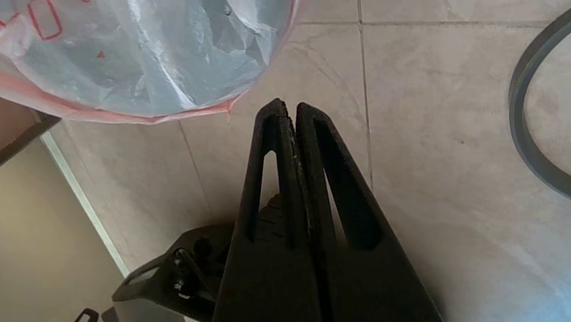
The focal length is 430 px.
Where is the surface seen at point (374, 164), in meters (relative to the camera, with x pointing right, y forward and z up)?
(0.116, 0.579, -0.003)

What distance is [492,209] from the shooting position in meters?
0.55

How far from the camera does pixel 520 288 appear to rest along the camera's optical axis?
61.1 cm

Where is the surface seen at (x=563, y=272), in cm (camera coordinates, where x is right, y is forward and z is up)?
(34.4, 56.3, -13.7)

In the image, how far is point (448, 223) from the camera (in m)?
0.59

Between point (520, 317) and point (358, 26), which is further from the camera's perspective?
point (520, 317)

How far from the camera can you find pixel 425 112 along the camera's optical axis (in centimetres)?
50.1

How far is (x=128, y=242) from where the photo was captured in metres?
1.04

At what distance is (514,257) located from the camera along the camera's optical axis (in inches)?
22.91

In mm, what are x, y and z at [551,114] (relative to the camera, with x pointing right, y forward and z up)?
(267, 446, 47)

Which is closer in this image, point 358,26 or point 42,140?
point 358,26

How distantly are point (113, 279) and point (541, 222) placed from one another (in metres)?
0.99

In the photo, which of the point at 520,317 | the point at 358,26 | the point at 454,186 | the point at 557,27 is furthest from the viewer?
the point at 520,317

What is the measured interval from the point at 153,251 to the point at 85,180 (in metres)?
0.23

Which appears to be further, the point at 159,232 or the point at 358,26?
the point at 159,232

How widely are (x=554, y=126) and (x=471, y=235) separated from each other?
0.19m

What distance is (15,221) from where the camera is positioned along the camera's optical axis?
841 mm

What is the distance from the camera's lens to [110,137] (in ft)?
2.62

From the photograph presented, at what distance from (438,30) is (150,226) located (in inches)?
28.89

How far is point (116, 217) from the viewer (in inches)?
38.87

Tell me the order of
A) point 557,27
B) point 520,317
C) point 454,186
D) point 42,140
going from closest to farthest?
1. point 557,27
2. point 454,186
3. point 520,317
4. point 42,140

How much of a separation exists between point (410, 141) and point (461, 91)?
89mm

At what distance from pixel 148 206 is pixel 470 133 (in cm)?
64.9
